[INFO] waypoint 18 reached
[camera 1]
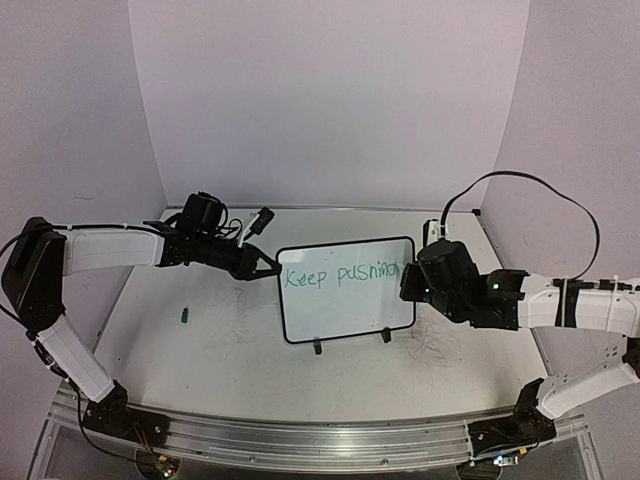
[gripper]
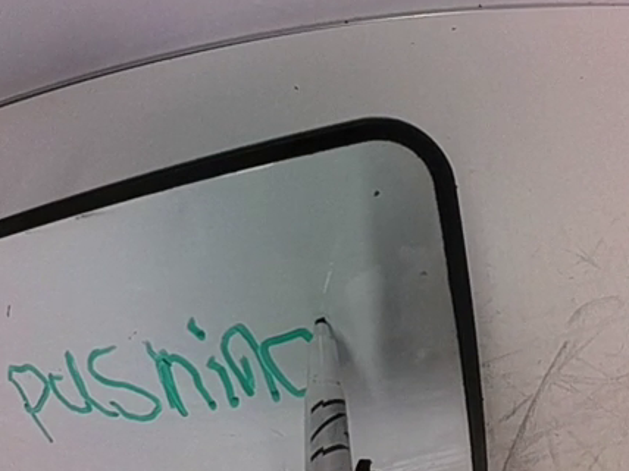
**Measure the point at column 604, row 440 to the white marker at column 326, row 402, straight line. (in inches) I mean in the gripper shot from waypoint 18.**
8.3

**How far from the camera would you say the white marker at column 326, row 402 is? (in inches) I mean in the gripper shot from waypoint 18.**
4.4

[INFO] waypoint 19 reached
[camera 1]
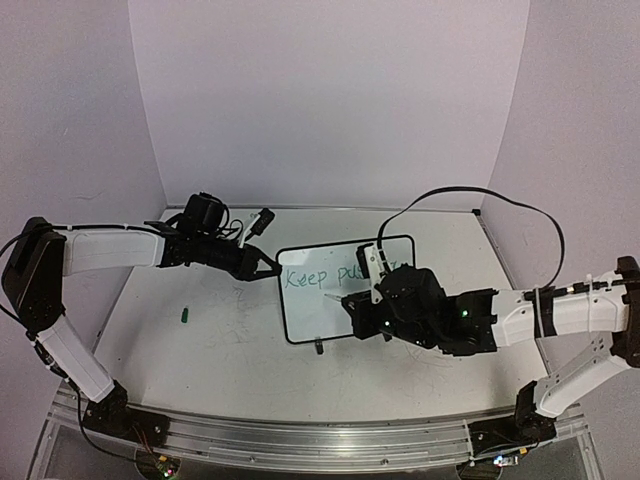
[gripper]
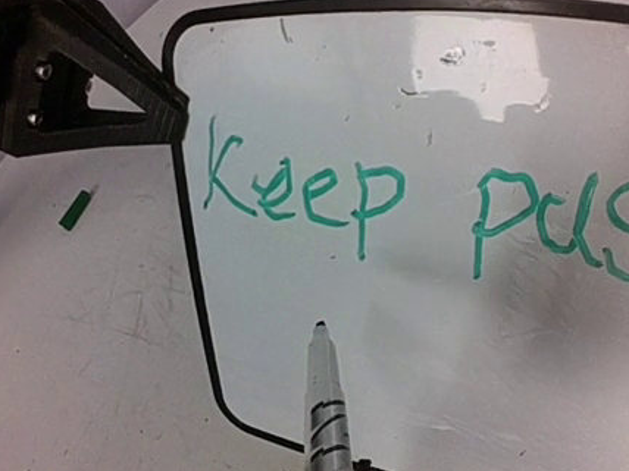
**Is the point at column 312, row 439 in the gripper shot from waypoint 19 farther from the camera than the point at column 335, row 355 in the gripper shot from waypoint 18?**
No

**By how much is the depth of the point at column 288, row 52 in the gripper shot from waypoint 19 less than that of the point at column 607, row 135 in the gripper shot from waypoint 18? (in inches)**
7.3

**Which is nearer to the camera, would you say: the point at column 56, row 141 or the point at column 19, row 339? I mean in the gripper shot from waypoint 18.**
point at column 19, row 339

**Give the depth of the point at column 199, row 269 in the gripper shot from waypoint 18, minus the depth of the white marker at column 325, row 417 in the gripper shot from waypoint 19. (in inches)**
1.4

